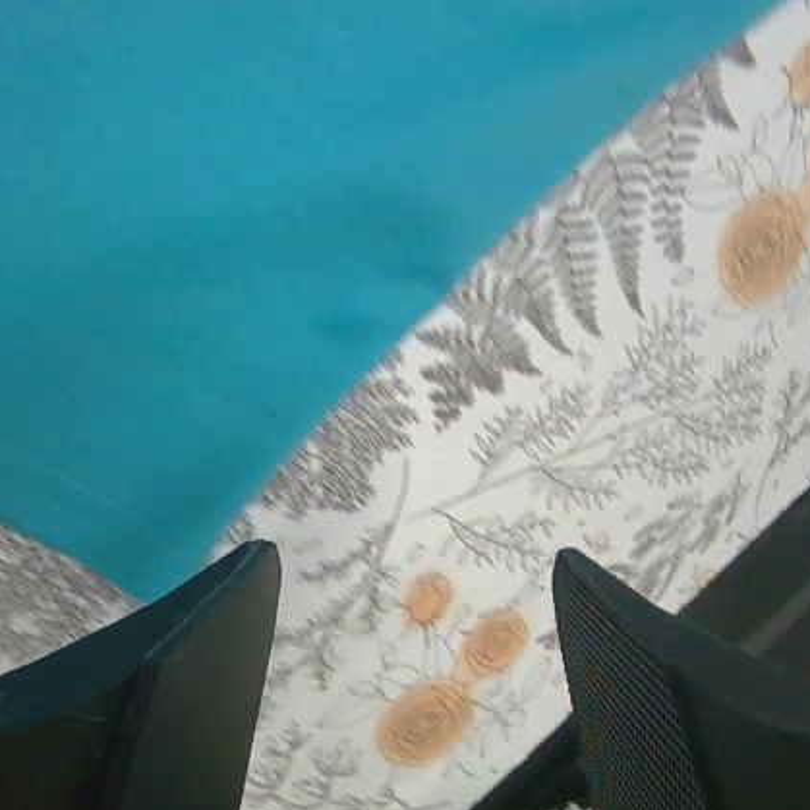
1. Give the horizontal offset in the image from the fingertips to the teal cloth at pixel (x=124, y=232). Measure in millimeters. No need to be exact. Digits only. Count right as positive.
-71
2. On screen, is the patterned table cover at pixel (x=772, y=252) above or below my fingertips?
above
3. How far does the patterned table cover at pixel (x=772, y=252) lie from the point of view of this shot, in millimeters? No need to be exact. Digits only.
275
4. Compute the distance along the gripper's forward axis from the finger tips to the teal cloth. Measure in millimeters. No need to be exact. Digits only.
81
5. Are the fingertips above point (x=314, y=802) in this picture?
yes
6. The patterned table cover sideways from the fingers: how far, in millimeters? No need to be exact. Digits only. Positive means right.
130
